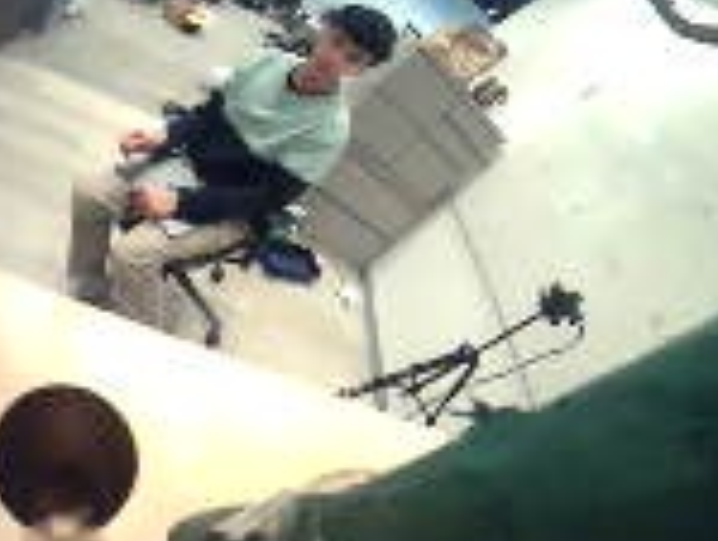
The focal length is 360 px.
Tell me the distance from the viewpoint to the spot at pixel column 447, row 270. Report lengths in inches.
approximately 83.5 inches

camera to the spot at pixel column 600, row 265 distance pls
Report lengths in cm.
approximately 137.8 centimetres

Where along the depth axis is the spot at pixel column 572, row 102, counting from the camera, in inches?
approximately 81.3 inches

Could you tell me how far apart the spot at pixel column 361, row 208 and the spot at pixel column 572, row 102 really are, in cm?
approximately 152.4 centimetres

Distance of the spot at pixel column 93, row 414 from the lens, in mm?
approximately 212 millimetres

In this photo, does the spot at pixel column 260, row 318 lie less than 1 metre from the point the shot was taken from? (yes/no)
no

